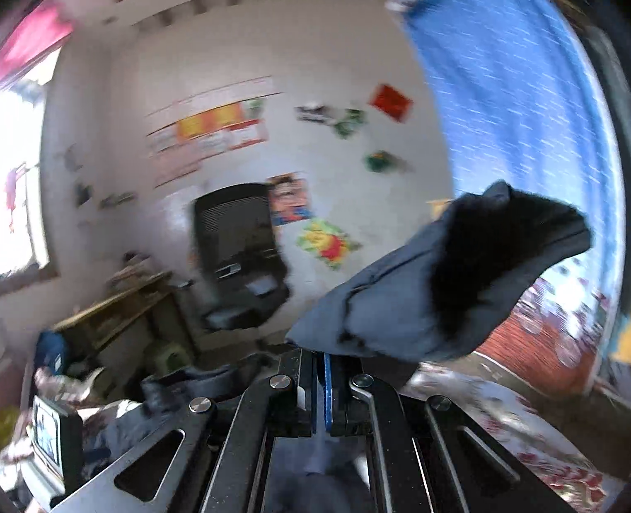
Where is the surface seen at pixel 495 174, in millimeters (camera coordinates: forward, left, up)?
(611, -554, 256)

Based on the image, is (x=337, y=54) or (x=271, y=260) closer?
(x=271, y=260)

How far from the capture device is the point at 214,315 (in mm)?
1033

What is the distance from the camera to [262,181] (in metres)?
1.81

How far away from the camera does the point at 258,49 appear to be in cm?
165.8

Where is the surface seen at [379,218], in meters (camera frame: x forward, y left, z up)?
(1.972, -0.507, 0.305)

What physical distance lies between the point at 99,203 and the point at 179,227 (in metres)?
0.72

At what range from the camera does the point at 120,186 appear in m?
1.58

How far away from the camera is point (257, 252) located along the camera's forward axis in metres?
1.10

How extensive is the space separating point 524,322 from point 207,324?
4.086 feet

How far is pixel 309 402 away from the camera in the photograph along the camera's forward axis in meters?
0.07

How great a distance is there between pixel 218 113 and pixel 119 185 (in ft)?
3.34

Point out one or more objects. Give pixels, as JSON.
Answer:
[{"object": "window", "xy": [5, 185]}]

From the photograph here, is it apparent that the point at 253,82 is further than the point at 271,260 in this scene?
Yes

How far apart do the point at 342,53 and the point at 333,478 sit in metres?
2.65

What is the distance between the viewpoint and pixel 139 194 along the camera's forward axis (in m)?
1.63

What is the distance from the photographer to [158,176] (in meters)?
1.65
